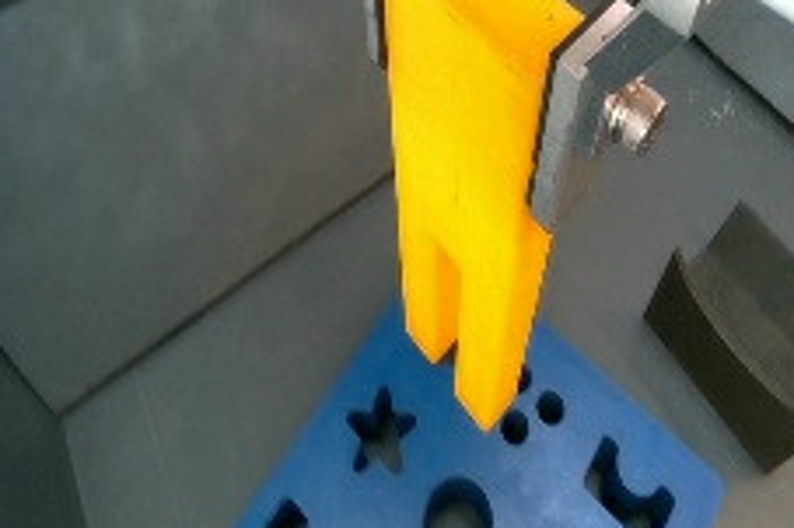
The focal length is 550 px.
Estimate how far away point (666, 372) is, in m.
0.42
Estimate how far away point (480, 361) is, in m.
0.21
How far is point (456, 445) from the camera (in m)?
0.35
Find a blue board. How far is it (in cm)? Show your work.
Pixel: (334, 522)
Endpoints: (267, 484), (718, 484)
Span in pixels = 718 - 267 = 451 px
Physical span ≈ 28.3 cm
Depth = focal length × physical span / span in pixels = 550 × 28.3 / 451 = 34.5 cm
